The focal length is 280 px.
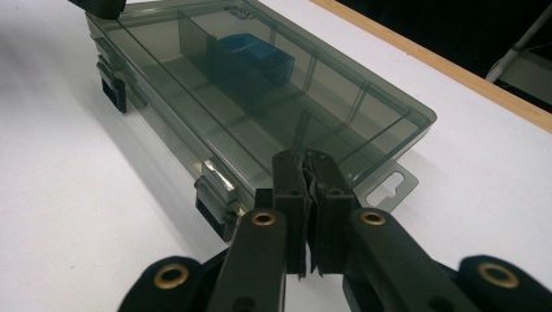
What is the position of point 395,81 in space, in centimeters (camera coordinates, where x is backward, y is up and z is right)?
(-28.7, 7.7, 12.3)

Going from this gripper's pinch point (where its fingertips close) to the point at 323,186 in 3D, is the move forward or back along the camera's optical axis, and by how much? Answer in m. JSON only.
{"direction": "back", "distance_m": 0.031}

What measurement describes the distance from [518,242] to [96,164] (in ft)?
0.866

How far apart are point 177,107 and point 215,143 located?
3.4 centimetres

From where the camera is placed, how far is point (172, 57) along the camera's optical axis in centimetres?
24.3

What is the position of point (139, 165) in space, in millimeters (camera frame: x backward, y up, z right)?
(-168, -5, -81)

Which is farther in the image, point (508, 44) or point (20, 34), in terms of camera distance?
point (508, 44)

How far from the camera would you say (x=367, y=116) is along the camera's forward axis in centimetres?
20.7

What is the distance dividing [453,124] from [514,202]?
8.3cm

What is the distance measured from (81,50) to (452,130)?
12.79 inches

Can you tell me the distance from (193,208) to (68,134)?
0.313 feet

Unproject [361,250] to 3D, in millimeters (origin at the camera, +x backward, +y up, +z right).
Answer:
(-62, -21, 19)

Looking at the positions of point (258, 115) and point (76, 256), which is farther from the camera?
point (258, 115)

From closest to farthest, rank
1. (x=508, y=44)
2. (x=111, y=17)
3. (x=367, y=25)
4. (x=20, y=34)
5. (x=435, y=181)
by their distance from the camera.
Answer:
(x=111, y=17) < (x=435, y=181) < (x=20, y=34) < (x=367, y=25) < (x=508, y=44)

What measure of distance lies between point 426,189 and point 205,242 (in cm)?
15.2

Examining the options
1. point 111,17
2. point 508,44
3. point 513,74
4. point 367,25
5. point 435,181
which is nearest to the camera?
point 111,17

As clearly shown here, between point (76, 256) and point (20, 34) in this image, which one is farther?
point (20, 34)

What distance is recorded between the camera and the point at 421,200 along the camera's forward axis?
0.187 meters

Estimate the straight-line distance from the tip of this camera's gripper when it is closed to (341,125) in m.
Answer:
0.120

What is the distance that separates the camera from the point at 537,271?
0.167m

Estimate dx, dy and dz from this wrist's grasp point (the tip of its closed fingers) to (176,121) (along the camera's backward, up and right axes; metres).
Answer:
(-0.031, 0.026, -0.059)

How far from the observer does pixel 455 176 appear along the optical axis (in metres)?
0.209

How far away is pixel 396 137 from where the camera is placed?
0.540 feet

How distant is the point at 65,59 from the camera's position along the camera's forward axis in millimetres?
222

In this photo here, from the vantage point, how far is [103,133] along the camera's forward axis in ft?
0.590

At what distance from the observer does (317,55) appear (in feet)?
0.721

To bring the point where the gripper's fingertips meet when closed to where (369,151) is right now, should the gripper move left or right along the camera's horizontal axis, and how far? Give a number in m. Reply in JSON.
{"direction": "right", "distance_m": 0.042}
